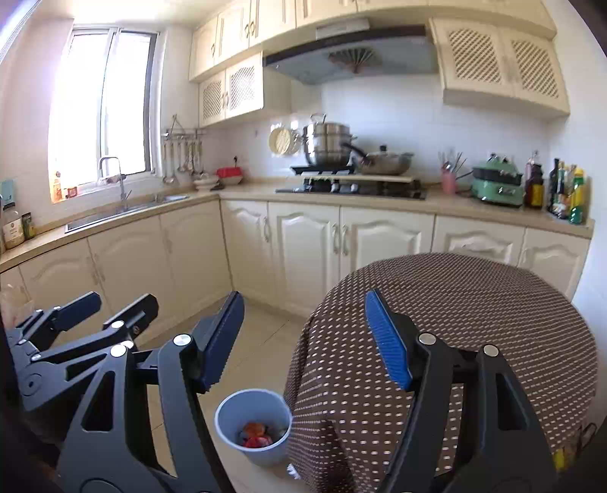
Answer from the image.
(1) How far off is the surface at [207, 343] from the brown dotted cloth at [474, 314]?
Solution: ~40.6 centimetres.
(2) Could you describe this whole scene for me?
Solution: This is a bright kitchen with cream cabinets running along the walls, a sink under a window and a stove beneath a dark range hood. Pots, bottles and a green appliance sit on the counter, and a covered round table and a blue bucket stand in front. Dark robotic grippers with blue pads reach in from the bottom of the view.
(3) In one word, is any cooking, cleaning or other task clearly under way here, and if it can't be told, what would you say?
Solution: Unclear
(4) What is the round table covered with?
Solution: A brown dotted tablecloth
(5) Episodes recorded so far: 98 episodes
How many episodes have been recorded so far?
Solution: 98 episodes
